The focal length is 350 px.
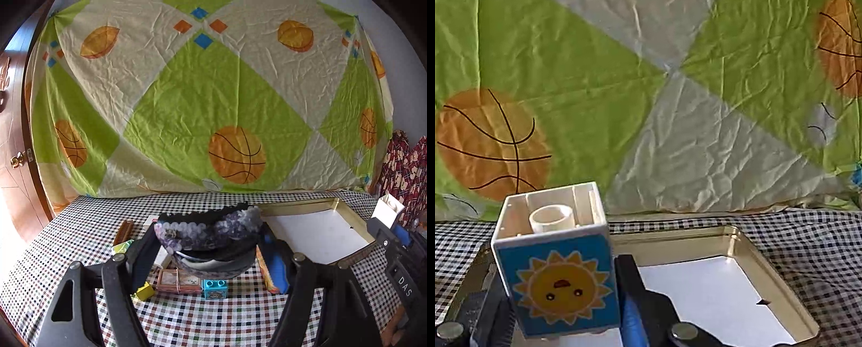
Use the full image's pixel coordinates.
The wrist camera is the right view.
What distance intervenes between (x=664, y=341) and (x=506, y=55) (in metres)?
0.406

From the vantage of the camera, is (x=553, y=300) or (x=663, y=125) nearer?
(x=553, y=300)

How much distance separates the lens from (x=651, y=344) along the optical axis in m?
0.072

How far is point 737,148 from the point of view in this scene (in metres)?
0.486

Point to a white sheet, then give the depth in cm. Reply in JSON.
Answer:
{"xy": [706, 294], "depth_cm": 34.5}

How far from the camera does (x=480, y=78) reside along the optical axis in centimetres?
38.7

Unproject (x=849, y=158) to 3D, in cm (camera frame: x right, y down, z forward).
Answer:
(35.1, -2.5, 52.4)

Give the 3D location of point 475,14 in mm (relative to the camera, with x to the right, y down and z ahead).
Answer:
(-207, -204, 363)

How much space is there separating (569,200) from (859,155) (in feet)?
1.886

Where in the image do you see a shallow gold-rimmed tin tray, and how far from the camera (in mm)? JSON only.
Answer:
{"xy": [741, 242], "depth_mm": 381}

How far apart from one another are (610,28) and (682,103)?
0.135 metres

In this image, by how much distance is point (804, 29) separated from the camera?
458 millimetres

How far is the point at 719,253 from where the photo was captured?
16.00 inches

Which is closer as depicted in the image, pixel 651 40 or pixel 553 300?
pixel 553 300

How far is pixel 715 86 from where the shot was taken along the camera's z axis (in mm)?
455

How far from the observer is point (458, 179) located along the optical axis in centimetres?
42.1

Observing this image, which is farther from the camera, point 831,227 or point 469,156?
point 831,227

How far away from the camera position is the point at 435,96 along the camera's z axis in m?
0.381

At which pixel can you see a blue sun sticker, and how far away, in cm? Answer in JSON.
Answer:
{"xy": [560, 282], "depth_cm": 9.2}

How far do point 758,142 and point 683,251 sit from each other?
7.95 inches
